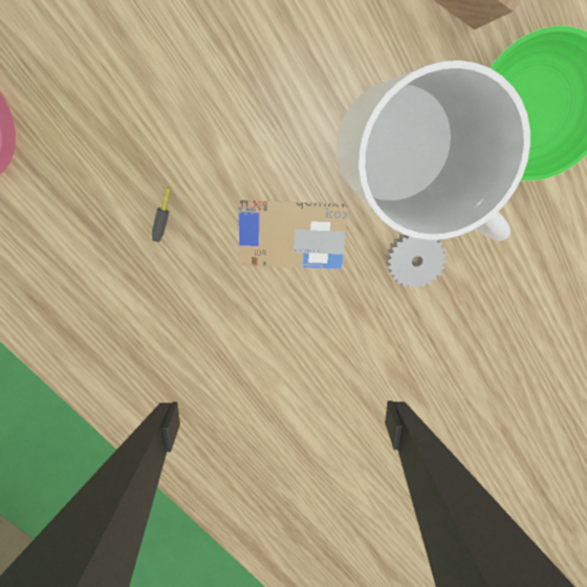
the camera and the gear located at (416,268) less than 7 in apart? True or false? False.
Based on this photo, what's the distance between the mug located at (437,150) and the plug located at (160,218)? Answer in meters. Somewhere around 0.216 m.
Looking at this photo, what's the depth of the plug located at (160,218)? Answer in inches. It's about 12.8 in away.
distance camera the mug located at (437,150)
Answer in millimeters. It's 313 mm away.
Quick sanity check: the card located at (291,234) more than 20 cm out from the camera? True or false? True.
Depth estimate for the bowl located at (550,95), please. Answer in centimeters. About 30.0 cm from the camera.
